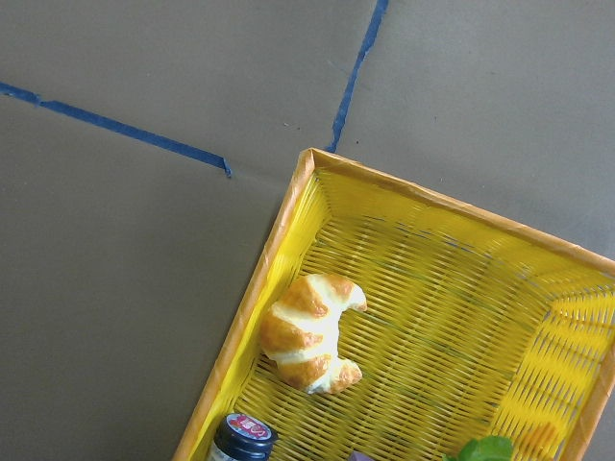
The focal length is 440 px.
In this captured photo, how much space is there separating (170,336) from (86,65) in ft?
0.854

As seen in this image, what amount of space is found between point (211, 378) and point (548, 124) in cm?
36.2

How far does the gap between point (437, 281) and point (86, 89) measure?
14.30 inches

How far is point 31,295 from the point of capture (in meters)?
0.407

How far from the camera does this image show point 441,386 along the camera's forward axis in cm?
39.1

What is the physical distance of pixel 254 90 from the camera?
15.96 inches

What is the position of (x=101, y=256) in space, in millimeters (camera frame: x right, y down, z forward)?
(-190, 25, 406)

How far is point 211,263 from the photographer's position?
40.4 cm

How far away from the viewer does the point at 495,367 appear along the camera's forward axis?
1.284 feet

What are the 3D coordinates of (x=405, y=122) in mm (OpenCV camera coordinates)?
(87, -97, 403)

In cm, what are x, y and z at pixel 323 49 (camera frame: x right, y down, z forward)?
(1.3, -16.4, 40.5)

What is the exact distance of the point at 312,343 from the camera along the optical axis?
1.144ft

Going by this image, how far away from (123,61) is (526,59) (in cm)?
36.7

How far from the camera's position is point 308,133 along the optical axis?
0.404 meters

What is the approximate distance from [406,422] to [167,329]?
0.752 feet

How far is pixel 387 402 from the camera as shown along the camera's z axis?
39.2 cm

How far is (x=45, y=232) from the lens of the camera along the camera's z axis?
0.407 m

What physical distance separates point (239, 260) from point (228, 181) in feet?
0.238
